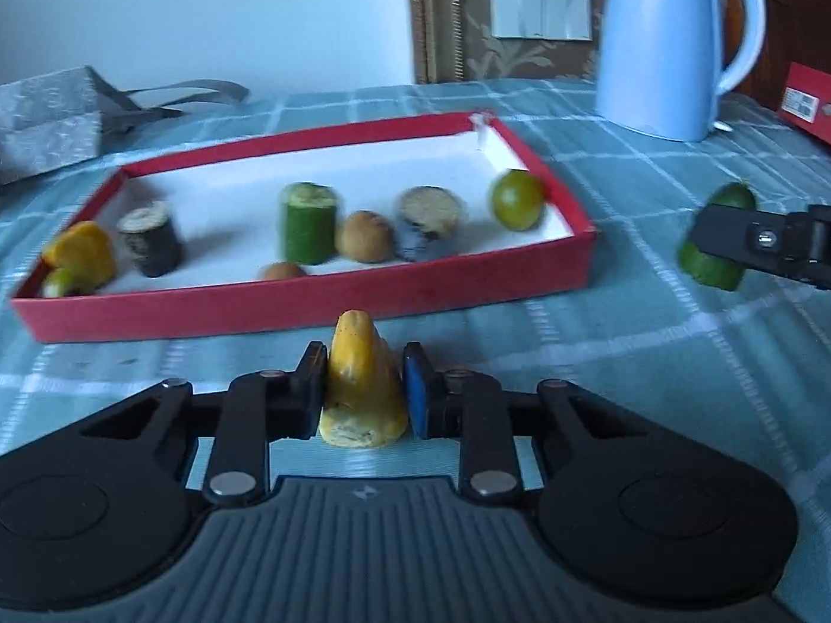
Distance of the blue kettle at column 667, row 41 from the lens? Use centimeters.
Looks like 35 cm.

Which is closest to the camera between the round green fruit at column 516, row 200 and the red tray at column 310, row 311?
The red tray, I think.

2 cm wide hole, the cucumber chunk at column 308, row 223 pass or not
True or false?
false

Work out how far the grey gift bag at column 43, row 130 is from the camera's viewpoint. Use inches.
About 17 in from the camera.

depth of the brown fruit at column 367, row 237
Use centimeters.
Its depth is about 23 cm.

